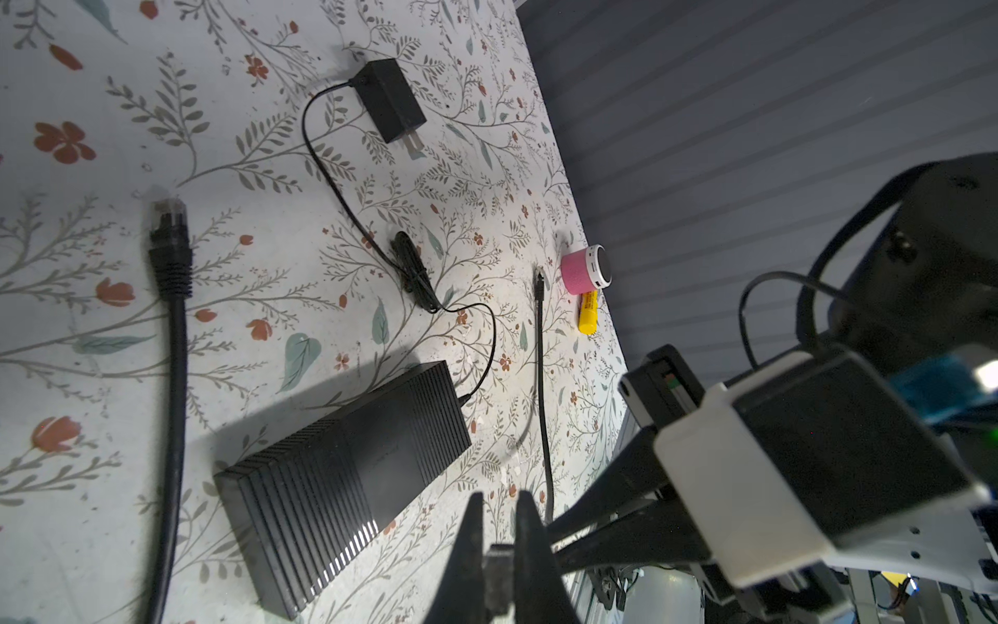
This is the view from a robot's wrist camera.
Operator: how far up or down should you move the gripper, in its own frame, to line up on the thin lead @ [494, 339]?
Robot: down: 98 millimeters
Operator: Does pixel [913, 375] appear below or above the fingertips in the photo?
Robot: above
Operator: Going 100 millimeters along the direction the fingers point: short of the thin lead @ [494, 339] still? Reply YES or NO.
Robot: YES
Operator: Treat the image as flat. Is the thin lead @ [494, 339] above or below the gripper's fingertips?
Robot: above
